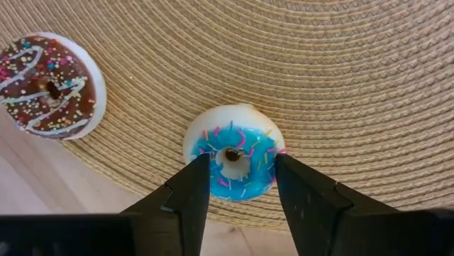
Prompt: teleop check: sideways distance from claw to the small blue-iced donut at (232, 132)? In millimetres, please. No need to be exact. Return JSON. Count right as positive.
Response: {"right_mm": -8}

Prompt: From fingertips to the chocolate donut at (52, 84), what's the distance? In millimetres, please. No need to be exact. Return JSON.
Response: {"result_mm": 98}

